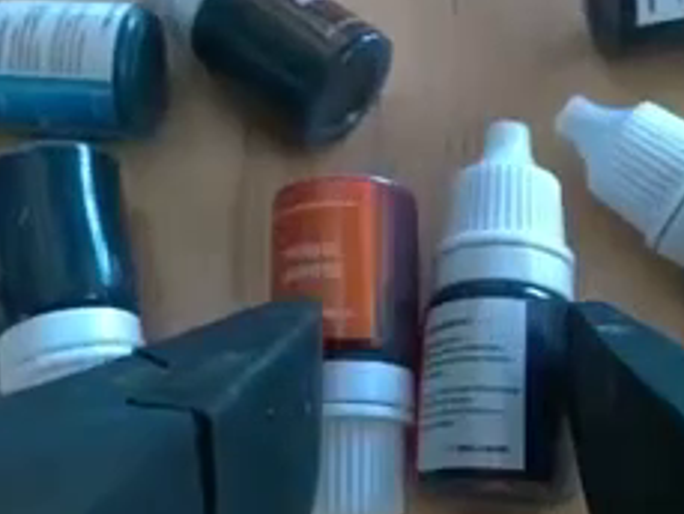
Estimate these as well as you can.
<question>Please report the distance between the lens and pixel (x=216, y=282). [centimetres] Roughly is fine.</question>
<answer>14cm.</answer>
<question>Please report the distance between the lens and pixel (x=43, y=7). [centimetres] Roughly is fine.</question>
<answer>14cm.</answer>
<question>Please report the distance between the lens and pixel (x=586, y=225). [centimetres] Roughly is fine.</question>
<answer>14cm.</answer>
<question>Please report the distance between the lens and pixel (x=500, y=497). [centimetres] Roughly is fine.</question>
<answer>12cm.</answer>
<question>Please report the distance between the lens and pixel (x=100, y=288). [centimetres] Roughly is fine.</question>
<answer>12cm.</answer>
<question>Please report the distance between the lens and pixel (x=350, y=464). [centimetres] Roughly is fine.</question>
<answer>11cm.</answer>
